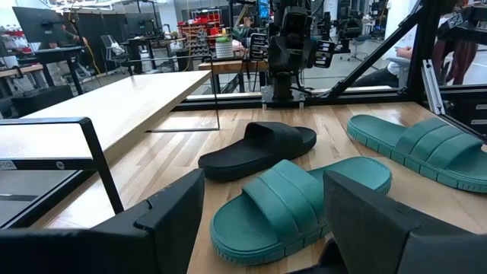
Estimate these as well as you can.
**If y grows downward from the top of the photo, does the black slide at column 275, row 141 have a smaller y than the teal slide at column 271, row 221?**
yes

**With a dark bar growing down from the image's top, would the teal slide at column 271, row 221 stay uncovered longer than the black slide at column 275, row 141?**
yes

